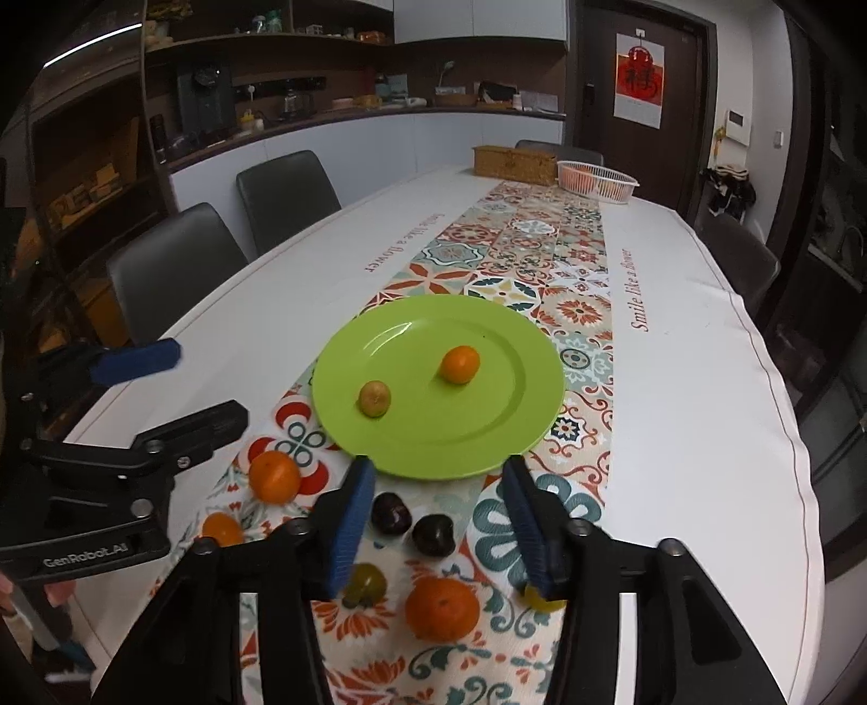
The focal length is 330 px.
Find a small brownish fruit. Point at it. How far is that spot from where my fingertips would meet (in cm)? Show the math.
Where the fingertips would meet: pixel (441, 465), depth ≈ 12.9 cm
Small brownish fruit: pixel (374, 398), depth ≈ 25.6 cm
Ahead = object depth − fingertip depth = 25.6 − 12.9 = 12.7 cm
Right of the fingertips ≈ -5.1 cm
Down from the fingertips ≈ -1.7 cm
Distance = √(ahead² + right² + down²) = √(12.7² + (-5.1)² + (-1.7)²) = 13.8 cm
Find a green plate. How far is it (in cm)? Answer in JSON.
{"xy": [487, 423], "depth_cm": 26.1}
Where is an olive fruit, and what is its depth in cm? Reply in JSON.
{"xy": [366, 585], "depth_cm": 16.0}
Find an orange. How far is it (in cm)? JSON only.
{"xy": [441, 607], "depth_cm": 14.4}
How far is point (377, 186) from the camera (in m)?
1.522
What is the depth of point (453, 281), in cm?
43.2
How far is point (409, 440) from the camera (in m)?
0.248
